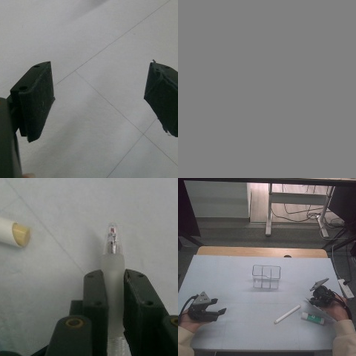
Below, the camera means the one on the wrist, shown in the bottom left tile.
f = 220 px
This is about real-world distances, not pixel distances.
> So how far is point (169, 332) from point (40, 200)? Reply in plain English.
Approximately 0.102 m.
> Find out if point (43, 212) is farther than 0.074 m from the camera
Yes
> So how far is point (123, 178) from point (99, 271)? Reply in plain English.
Estimated: 0.067 m.
> How far does point (99, 271) lie from the point of view of this shot? Reply in plain English.
Depth: 0.101 m.
> Does point (40, 200) or point (114, 229) sit farther from the camera? Reply in plain English.
I'd go with point (40, 200).
> From the camera's point of view, is point (123, 178) or point (157, 318) farther away? Reply in plain English.
Point (123, 178) lies farther out.
